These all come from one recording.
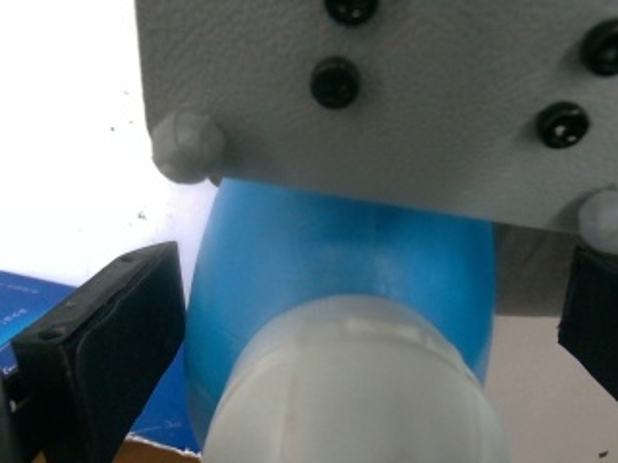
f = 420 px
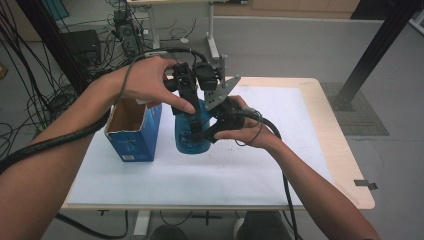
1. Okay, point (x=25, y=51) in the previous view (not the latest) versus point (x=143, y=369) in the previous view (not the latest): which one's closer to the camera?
point (x=143, y=369) in the previous view (not the latest)
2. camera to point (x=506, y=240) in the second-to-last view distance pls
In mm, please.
490 mm
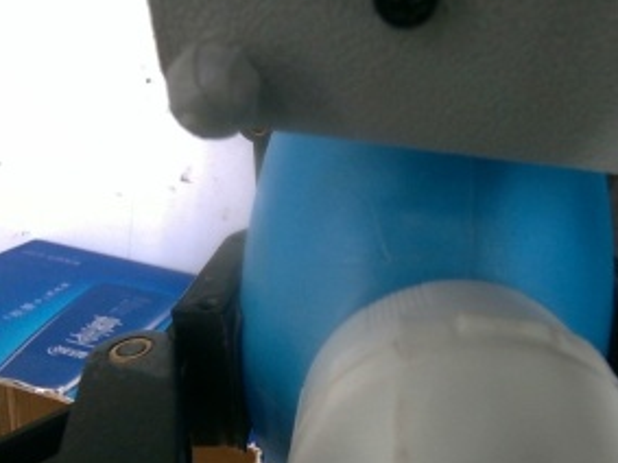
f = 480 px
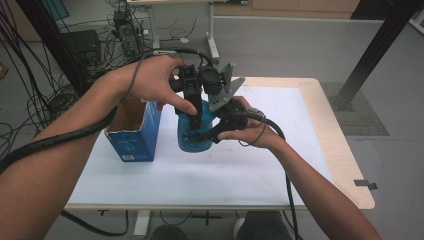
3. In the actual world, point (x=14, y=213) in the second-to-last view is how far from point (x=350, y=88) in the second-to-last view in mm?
445 mm
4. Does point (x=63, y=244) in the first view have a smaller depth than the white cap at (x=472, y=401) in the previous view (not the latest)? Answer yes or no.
no
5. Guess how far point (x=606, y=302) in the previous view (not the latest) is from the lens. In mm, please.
77 mm
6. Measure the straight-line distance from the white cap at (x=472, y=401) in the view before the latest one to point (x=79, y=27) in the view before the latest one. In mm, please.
395 mm
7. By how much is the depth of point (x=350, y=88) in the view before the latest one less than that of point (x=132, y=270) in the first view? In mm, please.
37 mm
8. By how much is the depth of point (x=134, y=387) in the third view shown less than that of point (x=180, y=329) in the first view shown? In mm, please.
34 mm
